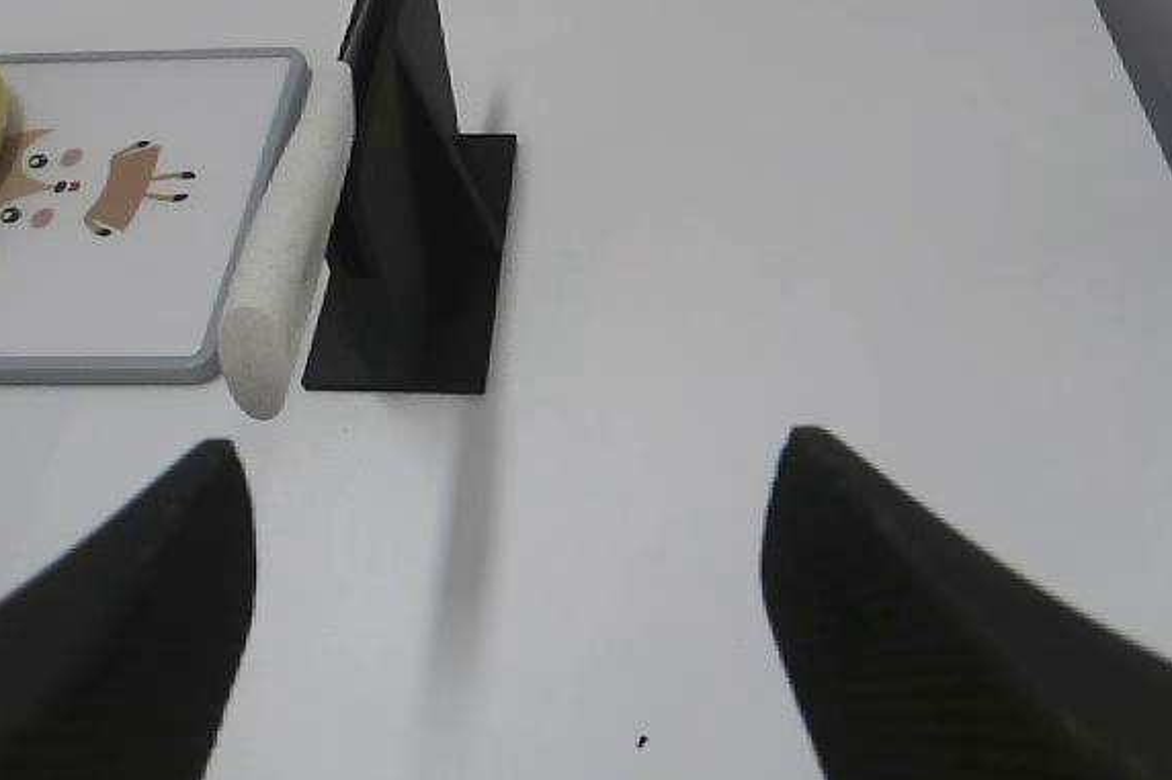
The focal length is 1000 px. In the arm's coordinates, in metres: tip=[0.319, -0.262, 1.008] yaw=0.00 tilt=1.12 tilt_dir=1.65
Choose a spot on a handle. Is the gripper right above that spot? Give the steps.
Handle: pixel (287, 273)
Where the gripper would land: below the picture
Gap right in the picture ~ -0.072 m
Gap up in the picture ~ 0.124 m
Picture right, in the arm's axes = (cos(yaw), sin(yaw)) = (cos(0.00), sin(0.00)) = (1.000, 0.000)
Picture up, in the arm's axes = (-sin(yaw), cos(yaw)) = (0.000, 1.000)
Move = gap right * picture right + gap up * picture up = -0.072 * (1.000, 0.000) + 0.124 * (0.000, 1.000) = (-0.072, 0.124) m
New position = tip + move = (0.319, -0.262) + (-0.072, 0.124) = (0.247, -0.138) m
Distance to move = sqrt((-0.072)**2 + 0.124**2) = 0.143 m
Lined up (within 0.02 m)? 0.143 >= 0.02, so no
